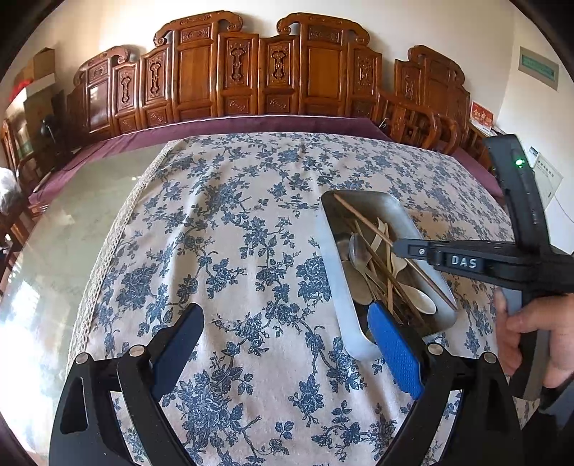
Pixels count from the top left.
### Which one is closer up, the blue-flowered tablecloth near (233, 251) or pixel (316, 211)?
blue-flowered tablecloth near (233, 251)

### Now find how far the blue-flowered tablecloth near (233, 251) is from the grey metal tray near (333, 252). [mm] No need to be exact.
129

### How far do you reckon pixel (403, 81) is from pixel (142, 162)? [mm] No need to be exact.
1440

### distance from camera to the grey metal tray near (333, 252)? [mm] No need to be exact.
226

